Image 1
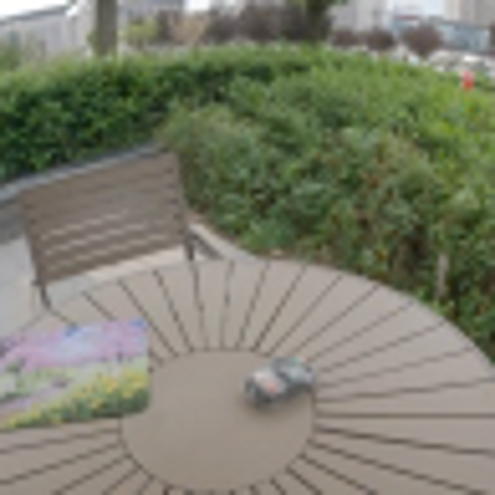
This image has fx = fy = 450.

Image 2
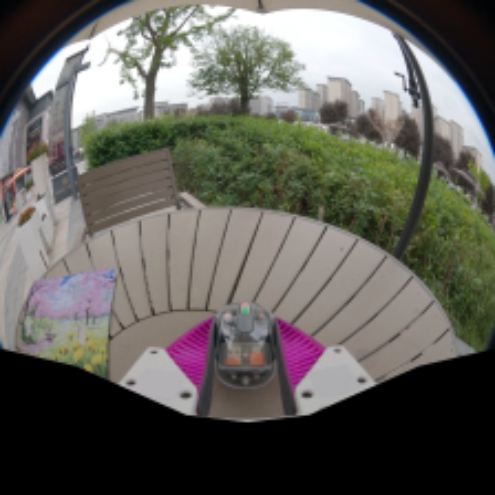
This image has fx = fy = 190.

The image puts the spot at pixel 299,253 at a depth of 322 mm.
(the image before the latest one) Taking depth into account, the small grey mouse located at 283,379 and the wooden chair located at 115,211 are 930 mm apart.
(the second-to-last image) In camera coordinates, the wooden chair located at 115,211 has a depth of 1321 mm.
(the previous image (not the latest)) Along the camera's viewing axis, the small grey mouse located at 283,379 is 559 mm out.
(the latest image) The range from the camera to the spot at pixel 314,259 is 308 mm.
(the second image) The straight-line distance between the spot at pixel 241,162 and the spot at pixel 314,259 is 2205 mm.
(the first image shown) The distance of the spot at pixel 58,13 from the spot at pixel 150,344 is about 5511 mm.
